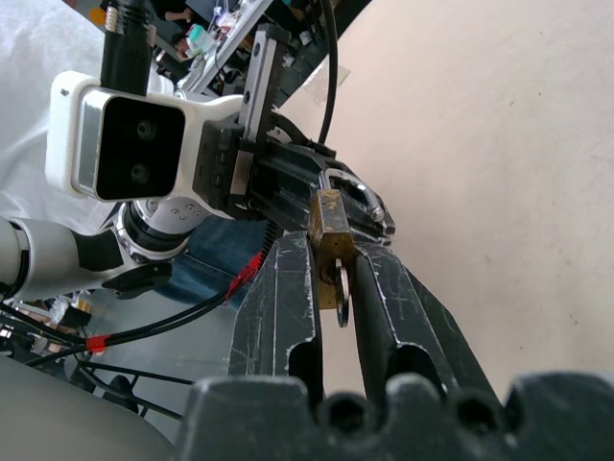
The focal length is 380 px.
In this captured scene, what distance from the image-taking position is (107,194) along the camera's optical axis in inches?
5.42

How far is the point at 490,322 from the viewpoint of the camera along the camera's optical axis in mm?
191

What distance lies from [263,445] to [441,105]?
1.037ft

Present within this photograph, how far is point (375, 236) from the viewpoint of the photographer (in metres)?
0.12

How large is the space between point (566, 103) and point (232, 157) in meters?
0.20

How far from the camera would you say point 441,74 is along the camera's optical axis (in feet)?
1.09

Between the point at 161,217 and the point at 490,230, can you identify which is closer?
the point at 490,230

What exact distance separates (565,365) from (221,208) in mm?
162

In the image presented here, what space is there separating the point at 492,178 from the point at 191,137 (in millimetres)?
181

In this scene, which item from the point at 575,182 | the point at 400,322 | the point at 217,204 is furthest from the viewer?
the point at 575,182

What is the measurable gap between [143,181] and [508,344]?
0.587 feet

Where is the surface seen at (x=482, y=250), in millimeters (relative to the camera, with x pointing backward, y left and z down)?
(-214, -102, 11)

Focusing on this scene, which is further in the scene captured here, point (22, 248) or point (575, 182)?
point (22, 248)

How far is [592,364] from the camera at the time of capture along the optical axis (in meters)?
0.15

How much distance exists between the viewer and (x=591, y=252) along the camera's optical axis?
0.17m

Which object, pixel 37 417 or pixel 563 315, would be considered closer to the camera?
pixel 563 315

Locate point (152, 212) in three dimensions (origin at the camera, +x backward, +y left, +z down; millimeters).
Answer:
(-290, 115, -14)

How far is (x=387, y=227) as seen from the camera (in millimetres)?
120

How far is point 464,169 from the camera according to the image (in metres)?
0.25

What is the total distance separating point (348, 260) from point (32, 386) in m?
0.23

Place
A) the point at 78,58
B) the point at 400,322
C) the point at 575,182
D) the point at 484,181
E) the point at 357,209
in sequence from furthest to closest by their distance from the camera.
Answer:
1. the point at 78,58
2. the point at 484,181
3. the point at 575,182
4. the point at 357,209
5. the point at 400,322

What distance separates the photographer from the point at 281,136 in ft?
0.58

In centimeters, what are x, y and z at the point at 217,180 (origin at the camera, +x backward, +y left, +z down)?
(-15.7, 3.5, -2.1)
